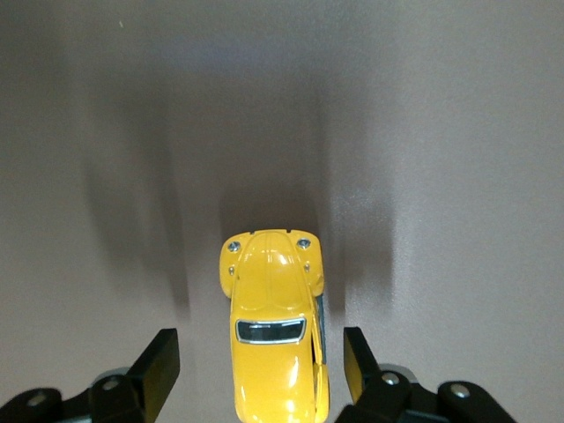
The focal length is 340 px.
### lateral delta fingertips to the car at (274, 327)
Answer in a sentence.
My estimate is 0.007m to the right.

### From the end effector's own viewpoint, up or down to point at the car at (274, 327)? Answer in a sentence.
The gripper should go up.

